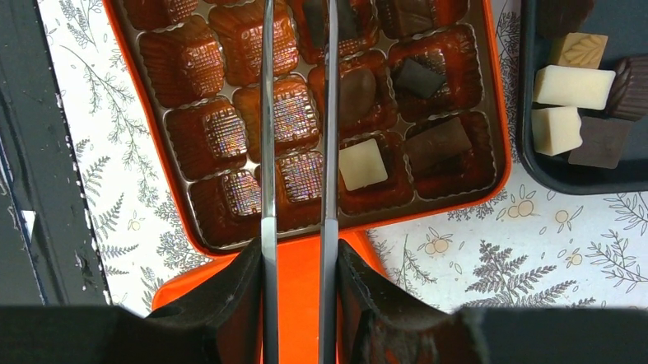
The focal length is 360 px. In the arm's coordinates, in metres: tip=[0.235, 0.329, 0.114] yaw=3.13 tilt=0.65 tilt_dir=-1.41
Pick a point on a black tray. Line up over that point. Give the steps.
Black tray: at (617, 20)
Spot straight below the gripper: (316, 203)
Gap right in the picture ~ 0.169 m
Gap up in the picture ~ 0.105 m
Picture right, in the arm's axes = (cos(yaw), sin(yaw)) = (cos(3.13), sin(3.13)) = (-1.000, 0.012)
Picture up, in the arm's axes = (-sin(yaw), cos(yaw)) = (-0.012, -1.000)
Move = gap right * picture right + gap up * picture up = 0.169 * (-1.000, 0.012) + 0.105 * (-0.012, -1.000) = (-0.170, -0.103) m
Goal = tip + move = (0.235, 0.329) + (-0.170, -0.103) = (0.065, 0.226) m
Length of the move = sqrt((-0.170)**2 + (-0.103)**2) = 0.199 m
Lined up before moving (within 0.02 m)? 0.199 >= 0.02, so no
